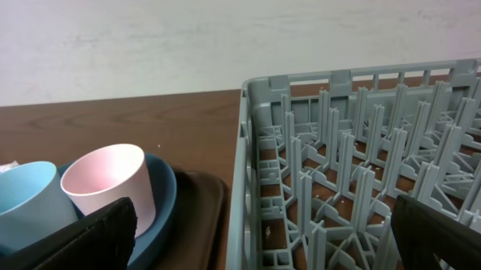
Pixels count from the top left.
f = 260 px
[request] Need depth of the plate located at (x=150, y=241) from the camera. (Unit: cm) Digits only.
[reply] 23.0
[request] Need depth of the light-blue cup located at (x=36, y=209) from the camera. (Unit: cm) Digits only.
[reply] 23.1
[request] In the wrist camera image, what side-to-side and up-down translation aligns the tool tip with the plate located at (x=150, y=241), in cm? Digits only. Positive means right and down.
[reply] [-9.4, +11.9]
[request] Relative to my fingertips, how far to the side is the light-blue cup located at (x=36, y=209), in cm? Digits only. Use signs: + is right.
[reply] -19.6
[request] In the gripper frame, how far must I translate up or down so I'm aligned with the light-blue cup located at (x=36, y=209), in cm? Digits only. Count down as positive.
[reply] +9.5
